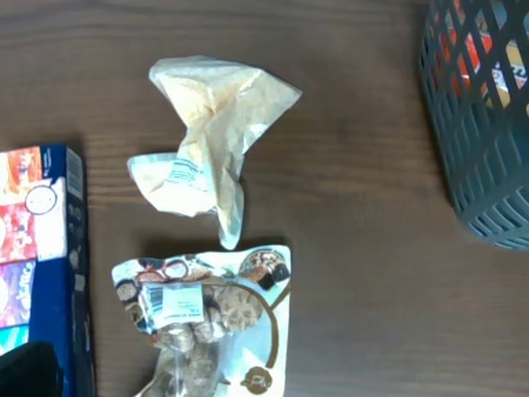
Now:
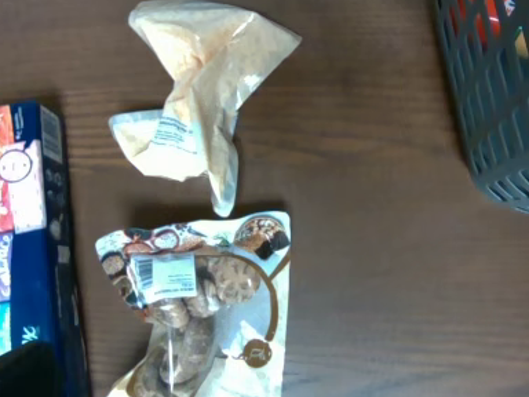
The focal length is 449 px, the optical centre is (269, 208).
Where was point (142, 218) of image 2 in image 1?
[153, 250]
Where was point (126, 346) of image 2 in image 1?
[133, 373]
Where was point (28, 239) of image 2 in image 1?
[49, 266]
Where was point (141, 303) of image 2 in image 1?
[150, 329]
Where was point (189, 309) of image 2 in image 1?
[196, 334]
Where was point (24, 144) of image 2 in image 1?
[50, 180]
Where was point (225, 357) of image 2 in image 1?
[227, 383]
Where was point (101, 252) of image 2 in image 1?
[116, 279]
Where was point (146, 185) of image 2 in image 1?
[159, 220]
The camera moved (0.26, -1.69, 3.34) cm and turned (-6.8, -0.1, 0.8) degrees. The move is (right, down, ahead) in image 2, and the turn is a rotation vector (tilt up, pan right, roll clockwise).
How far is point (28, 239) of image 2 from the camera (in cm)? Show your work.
In image 1: (49, 266)
Lens distortion: small
Corrected for the turn = (49, 266) rotated by (6.8, 0.1, -0.8) degrees = (52, 215)
Parallax in x = 52 − 28 = 24 px
Pixels from centre = 52 − 269 = -217 px
Depth = (focal length × move right − pixels from centre × move ahead) ÷ parallax = (449 × 0.26 − (-217) × 3.34) ÷ 24 = (116.74 − (-724.78)) ÷ 24 = 841.52 ÷ 24 = 35.1 cm
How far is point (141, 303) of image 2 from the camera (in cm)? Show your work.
In image 1: (150, 329)
Lens distortion: small
Corrected for the turn = (150, 329) rotated by (6.8, 0.1, -0.8) degrees = (155, 275)
Parallax in y = 275 − 303 = -28 px
Pixels from centre = 275 − 208 = 67 px
Depth = (focal length × move down − pixels from centre × move ahead) ÷ parallax = (449 × (-1.69) − 67 × 3.34) ÷ (-28) = (-758.81 − 223.78) ÷ (-28) = -982.59 ÷ (-28) = 35.1 cm
